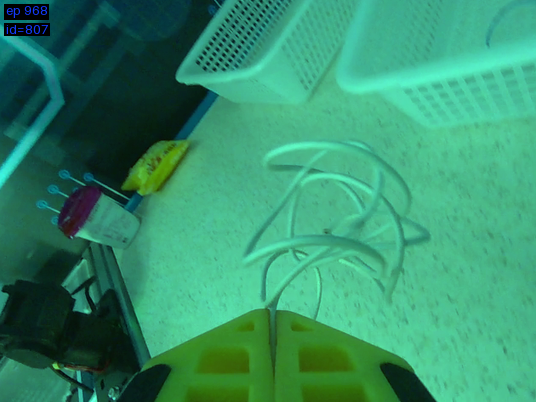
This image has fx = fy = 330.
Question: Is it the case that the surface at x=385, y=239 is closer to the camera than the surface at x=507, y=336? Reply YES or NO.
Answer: NO

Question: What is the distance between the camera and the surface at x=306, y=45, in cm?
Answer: 41.2 centimeters

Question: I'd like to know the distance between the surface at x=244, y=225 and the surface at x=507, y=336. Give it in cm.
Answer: 28.4 centimeters

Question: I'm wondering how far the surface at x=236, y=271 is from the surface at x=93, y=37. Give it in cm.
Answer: 51.7 centimeters

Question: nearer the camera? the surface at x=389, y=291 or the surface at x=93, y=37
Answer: the surface at x=389, y=291

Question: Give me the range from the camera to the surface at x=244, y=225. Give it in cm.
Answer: 41.8 centimeters

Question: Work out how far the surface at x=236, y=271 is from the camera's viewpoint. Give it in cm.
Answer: 38.6 centimeters

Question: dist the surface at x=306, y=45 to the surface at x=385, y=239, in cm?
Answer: 26.3 centimeters

